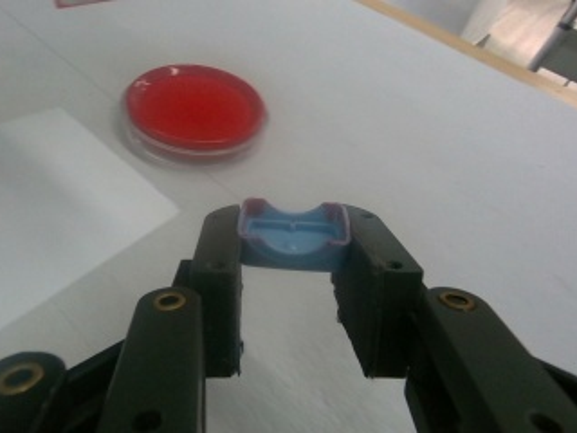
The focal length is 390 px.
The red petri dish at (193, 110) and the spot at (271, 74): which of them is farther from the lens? The spot at (271, 74).
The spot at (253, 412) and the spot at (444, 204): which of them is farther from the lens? The spot at (444, 204).
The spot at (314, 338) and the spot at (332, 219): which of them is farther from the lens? The spot at (314, 338).
